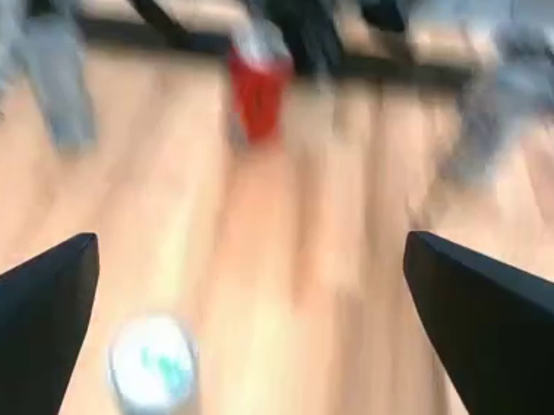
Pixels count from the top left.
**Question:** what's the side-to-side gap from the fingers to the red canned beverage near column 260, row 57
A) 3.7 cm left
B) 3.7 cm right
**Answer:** B

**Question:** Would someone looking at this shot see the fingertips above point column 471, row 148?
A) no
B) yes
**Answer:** A

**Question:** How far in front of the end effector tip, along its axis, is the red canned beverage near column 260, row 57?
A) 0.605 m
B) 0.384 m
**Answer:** B

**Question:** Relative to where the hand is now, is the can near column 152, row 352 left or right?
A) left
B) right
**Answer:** A

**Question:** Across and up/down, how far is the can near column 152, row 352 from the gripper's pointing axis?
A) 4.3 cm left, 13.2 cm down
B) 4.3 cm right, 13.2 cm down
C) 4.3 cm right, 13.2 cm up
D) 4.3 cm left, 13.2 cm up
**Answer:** A

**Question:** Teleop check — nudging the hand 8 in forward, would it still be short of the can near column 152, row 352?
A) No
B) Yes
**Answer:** A

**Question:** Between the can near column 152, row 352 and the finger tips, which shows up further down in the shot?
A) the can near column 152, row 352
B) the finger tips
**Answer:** A

